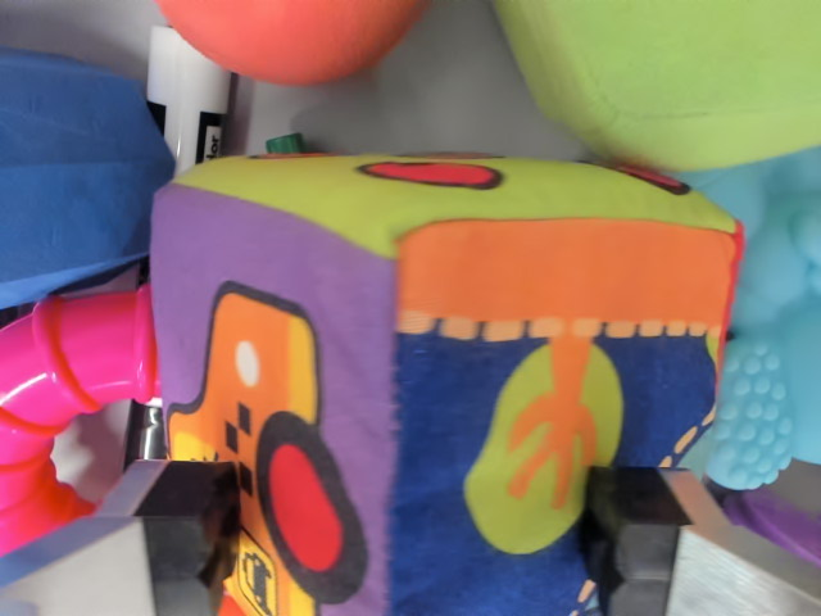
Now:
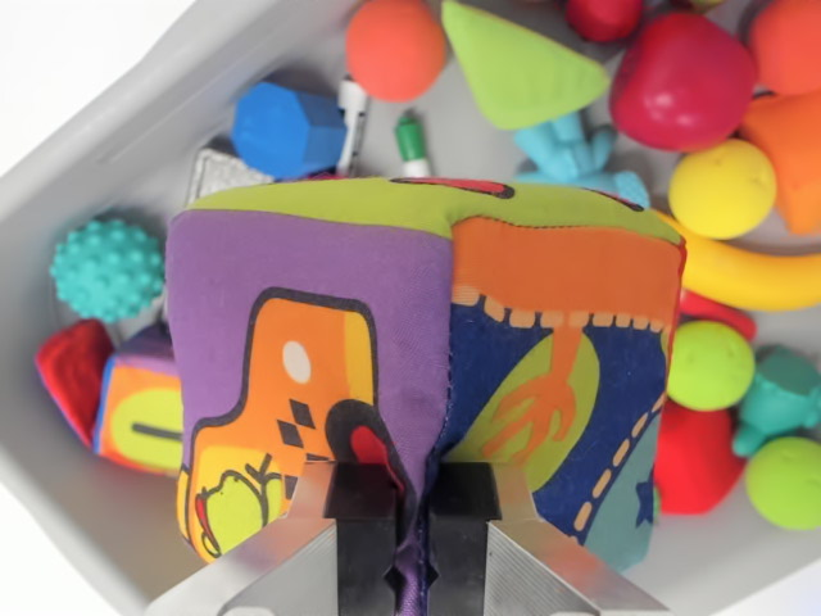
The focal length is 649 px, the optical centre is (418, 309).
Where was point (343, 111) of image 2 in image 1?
[161, 107]
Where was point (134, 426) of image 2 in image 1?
out of view
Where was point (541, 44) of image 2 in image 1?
out of view
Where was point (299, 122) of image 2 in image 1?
out of view
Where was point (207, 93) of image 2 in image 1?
out of view
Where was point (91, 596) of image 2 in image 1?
out of view
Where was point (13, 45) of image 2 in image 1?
out of view
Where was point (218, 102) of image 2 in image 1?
out of view
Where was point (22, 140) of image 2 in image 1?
out of view
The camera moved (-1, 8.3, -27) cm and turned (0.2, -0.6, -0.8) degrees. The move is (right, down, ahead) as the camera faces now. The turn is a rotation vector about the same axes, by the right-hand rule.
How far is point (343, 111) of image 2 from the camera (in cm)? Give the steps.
Match in image 1: (161, 107)
Lens distortion: small
Without the rotation = (161, 107) rotated by (-0.2, 0.6, 0.8) degrees = (172, 107)
Shift in x = 172 − 343 = -171 px
Pixels from centre = 172 − 418 = -246 px
Depth = (focal length × move right − pixels from centre × move ahead) / shift = (649 × (-1) − (-246) × (-27)) / (-171) = (-649 − 6642) / (-171) = -7291 / (-171) = 42.6 cm
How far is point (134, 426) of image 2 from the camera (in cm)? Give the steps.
Match in image 1: out of view, so can't triangulate
Estimated depth ≈ 42.7 cm
